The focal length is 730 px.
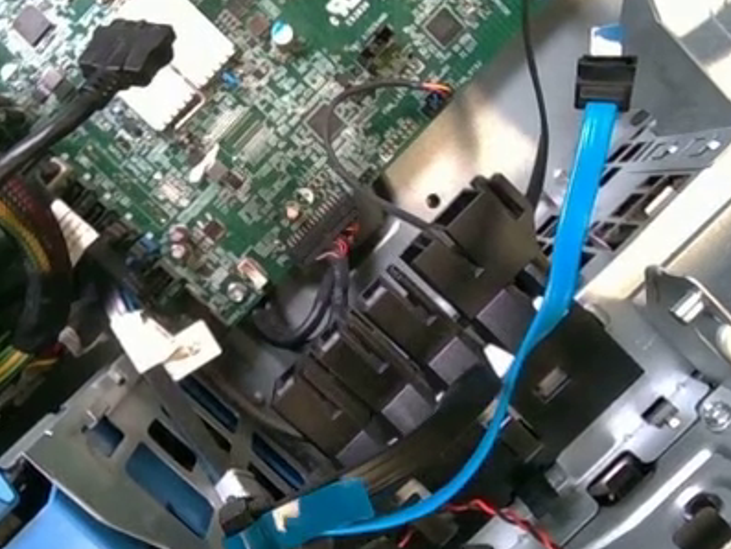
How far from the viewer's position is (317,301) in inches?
11.16

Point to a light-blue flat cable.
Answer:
[560,284]

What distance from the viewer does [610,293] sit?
0.732ft

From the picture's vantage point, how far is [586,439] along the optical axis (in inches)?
8.93

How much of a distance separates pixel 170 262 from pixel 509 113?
0.152m

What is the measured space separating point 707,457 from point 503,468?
5.5 centimetres

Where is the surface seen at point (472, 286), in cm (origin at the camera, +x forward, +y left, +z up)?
(22.3, -3.2, -0.4)

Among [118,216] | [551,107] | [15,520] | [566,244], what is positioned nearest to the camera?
[15,520]

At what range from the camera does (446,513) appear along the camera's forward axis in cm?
21.9

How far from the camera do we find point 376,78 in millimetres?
285

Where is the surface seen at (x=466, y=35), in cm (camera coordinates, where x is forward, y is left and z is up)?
(28.7, -3.9, 9.3)

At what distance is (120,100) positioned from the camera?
27.8cm

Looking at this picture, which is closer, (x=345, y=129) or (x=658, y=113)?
(x=658, y=113)

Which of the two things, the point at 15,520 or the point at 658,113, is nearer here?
the point at 15,520

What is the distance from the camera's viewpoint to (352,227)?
291 mm

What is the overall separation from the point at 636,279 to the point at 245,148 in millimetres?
151

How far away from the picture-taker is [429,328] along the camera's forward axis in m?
0.224

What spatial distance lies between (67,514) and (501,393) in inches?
4.33
